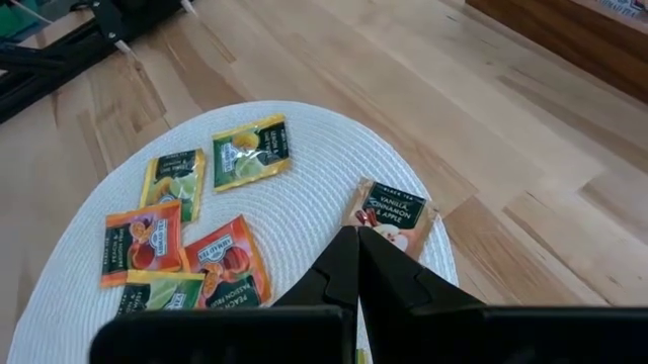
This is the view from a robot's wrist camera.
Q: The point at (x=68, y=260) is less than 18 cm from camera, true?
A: no
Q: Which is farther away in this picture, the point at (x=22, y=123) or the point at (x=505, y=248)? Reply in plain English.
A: The point at (x=22, y=123) is further.
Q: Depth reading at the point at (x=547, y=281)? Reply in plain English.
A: I'd estimate 20.7 cm.
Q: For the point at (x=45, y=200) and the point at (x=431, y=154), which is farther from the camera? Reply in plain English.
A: The point at (x=45, y=200) is the more distant one.
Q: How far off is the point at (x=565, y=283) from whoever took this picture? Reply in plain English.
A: 20.4 cm.
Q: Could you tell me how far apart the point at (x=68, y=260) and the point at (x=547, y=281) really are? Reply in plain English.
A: 39.8 cm
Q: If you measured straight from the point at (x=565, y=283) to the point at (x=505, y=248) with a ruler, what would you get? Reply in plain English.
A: Best guess: 3.8 cm.
